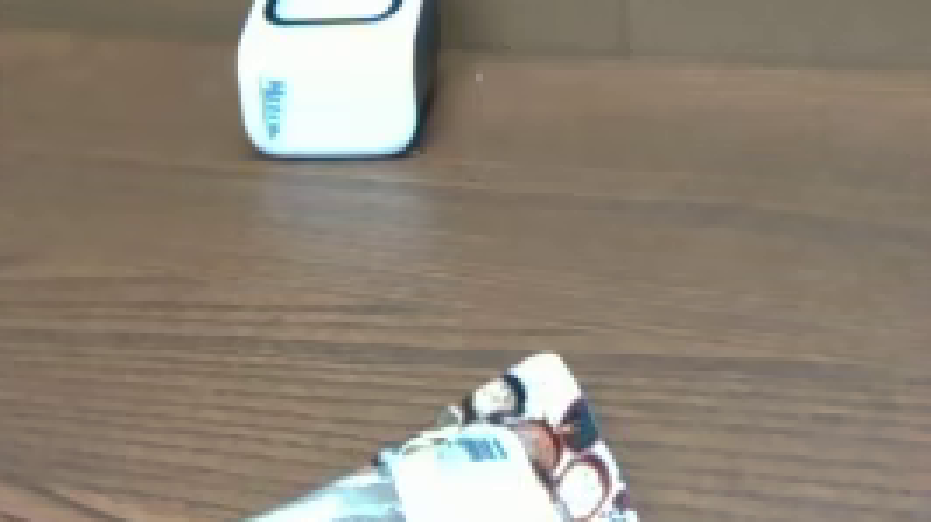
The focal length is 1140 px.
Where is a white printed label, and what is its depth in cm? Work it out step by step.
Pixel: (474, 495)
Endpoints: (403, 515), (538, 476)
Size in pixels = √((538 − 403)² + (515 − 476)²) = 141 px
Real size ≈ 3.8 cm
Distance from the camera = focal length × real size / size in pixels = 1140 × 3.8 / 141 = 30.7 cm
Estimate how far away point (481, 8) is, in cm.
67.6
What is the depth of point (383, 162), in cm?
55.9
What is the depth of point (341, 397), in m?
0.400
